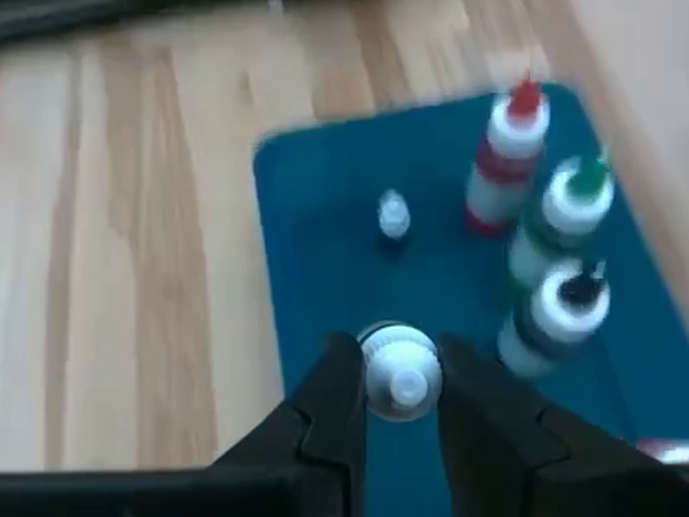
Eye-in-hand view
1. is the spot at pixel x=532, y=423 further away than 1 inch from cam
Yes
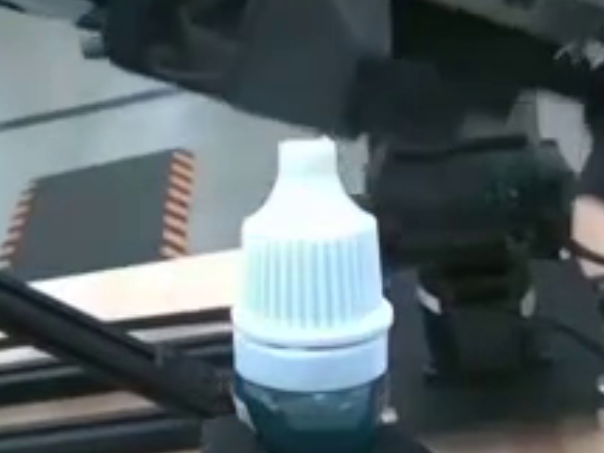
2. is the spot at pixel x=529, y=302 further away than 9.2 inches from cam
Yes
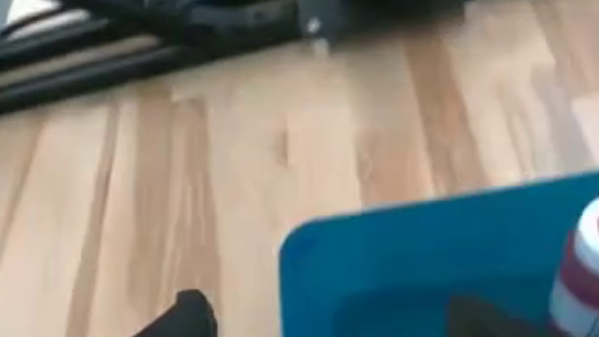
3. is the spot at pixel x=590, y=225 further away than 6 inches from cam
Yes
